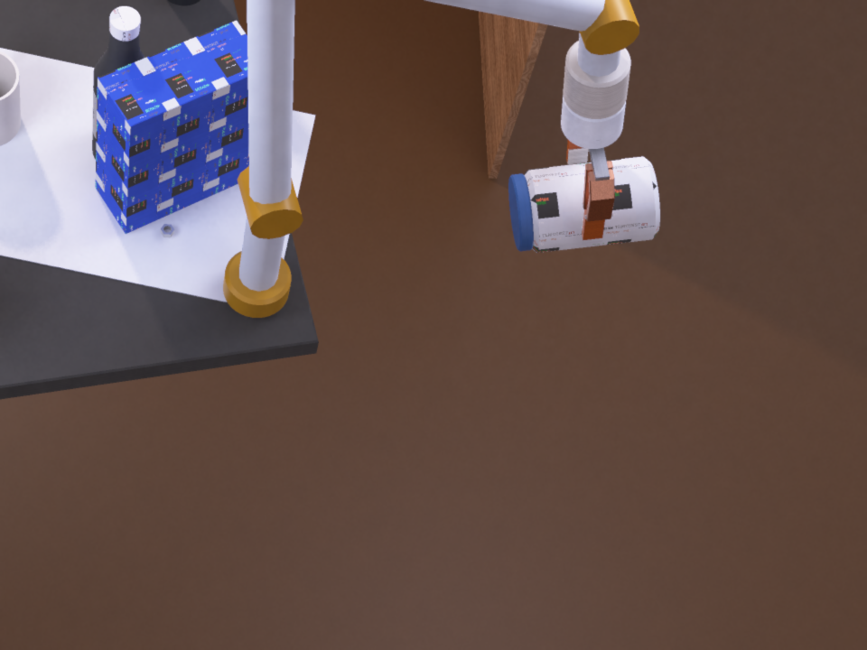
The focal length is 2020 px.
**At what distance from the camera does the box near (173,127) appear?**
Maybe 6.6ft.

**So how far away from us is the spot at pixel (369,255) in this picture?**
10.8ft from the camera.

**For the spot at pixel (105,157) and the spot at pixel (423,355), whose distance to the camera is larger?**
That's the spot at pixel (423,355).

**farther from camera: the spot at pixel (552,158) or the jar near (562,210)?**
The spot at pixel (552,158), I'd say.

